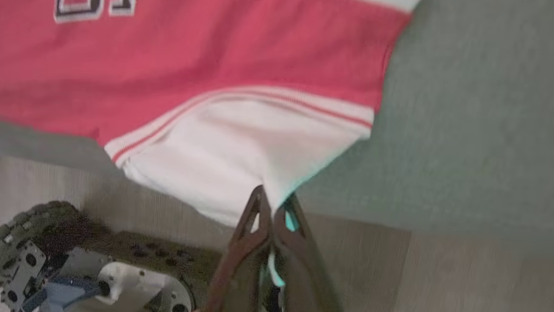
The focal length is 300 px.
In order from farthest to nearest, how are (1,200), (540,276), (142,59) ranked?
(1,200) → (540,276) → (142,59)

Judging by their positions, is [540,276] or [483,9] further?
[540,276]

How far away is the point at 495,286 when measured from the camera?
520mm

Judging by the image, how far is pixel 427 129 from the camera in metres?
0.183

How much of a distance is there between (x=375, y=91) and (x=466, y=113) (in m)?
0.053

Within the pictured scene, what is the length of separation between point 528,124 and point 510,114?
0.036 ft

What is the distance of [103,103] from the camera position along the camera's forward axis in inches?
7.89

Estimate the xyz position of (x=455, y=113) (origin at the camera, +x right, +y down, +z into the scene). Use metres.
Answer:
(0.103, -0.025, 0.176)

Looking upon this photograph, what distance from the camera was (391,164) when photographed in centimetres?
19.4

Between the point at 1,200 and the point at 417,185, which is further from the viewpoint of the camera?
the point at 1,200

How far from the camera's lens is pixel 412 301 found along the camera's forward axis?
21.56 inches

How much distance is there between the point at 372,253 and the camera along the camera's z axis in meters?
0.551

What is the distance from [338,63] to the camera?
0.176 metres

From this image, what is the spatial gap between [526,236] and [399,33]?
0.139m

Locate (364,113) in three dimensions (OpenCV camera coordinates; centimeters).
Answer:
(5.0, -2.4, 17.5)

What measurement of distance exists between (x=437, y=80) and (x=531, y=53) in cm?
4.7

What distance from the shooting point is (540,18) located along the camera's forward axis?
15.8cm

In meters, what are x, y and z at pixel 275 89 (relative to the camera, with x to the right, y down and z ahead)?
(-0.001, -0.038, 0.176)

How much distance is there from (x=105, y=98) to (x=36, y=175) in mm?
686

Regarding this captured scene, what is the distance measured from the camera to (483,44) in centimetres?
16.7

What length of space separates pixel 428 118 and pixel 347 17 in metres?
0.075

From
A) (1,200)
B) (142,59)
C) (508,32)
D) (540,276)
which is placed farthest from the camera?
(1,200)

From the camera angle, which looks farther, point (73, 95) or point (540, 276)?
point (540, 276)
